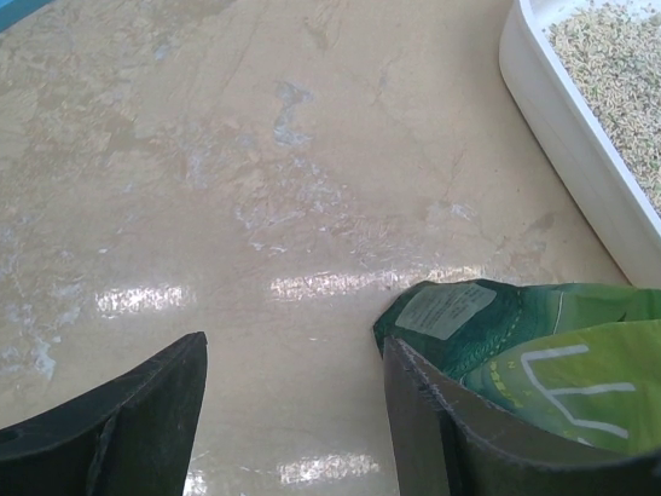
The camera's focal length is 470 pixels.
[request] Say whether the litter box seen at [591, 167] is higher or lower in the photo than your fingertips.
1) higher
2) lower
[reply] 1
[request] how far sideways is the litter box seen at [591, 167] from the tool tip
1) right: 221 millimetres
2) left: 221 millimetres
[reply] 1
